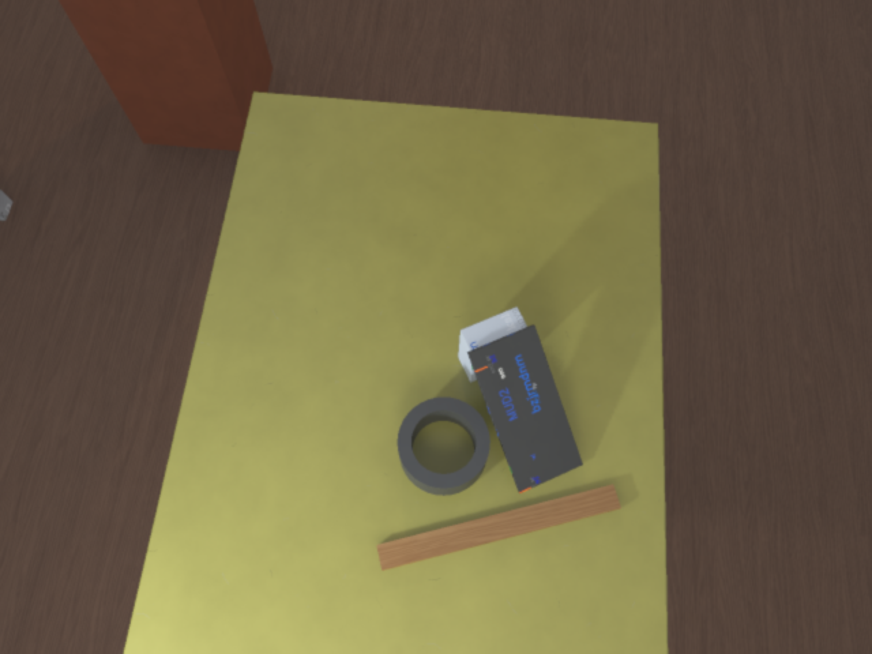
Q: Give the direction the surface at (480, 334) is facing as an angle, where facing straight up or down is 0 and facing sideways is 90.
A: 0 degrees
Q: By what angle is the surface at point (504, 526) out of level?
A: 0 degrees
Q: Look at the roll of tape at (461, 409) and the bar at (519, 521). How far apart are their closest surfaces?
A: 36 millimeters
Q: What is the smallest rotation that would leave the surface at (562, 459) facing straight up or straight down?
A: 32 degrees
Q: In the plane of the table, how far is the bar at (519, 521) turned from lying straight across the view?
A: 14 degrees
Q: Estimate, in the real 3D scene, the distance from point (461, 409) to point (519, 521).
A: 147 millimeters
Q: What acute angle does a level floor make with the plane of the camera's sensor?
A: 22 degrees
